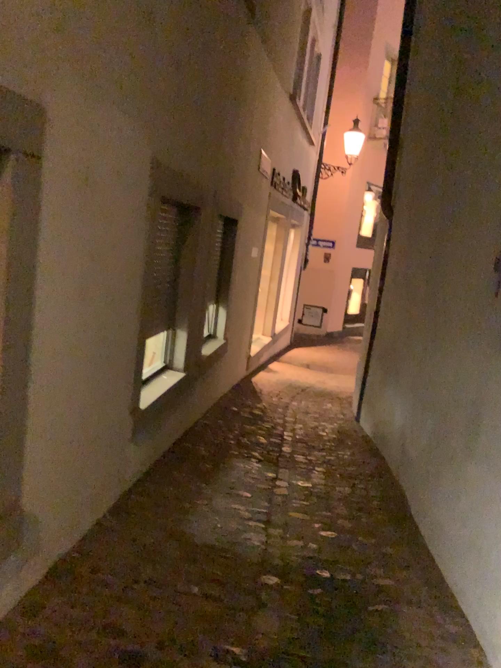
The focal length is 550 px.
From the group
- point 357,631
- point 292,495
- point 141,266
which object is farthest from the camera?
point 292,495

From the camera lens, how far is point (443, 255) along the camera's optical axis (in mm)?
3359

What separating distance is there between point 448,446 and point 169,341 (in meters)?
1.89

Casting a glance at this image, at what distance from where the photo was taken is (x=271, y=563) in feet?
8.27

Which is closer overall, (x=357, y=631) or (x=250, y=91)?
(x=357, y=631)

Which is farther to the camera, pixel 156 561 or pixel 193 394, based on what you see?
pixel 193 394

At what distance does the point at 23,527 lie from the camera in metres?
1.91

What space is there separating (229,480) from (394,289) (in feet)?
7.24

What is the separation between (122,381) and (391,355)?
99.6 inches

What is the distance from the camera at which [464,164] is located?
322 centimetres

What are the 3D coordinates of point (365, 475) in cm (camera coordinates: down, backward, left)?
(103, -383, -80)

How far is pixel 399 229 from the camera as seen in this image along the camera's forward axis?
4496mm

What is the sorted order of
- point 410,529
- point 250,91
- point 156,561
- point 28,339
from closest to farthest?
point 28,339 → point 156,561 → point 410,529 → point 250,91

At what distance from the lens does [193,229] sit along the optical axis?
3.85 metres

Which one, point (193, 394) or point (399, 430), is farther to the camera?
point (193, 394)

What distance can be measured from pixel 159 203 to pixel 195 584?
6.78ft

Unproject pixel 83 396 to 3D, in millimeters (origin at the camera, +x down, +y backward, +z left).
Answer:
(293, -2316, 695)

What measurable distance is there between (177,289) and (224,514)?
5.02 ft

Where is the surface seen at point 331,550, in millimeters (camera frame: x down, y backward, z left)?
(1093, -2701, -400)

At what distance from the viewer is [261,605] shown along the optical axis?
2215 mm

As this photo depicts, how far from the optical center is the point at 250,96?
4.89m

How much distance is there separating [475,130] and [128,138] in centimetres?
196

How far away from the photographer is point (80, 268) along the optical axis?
2.11 meters
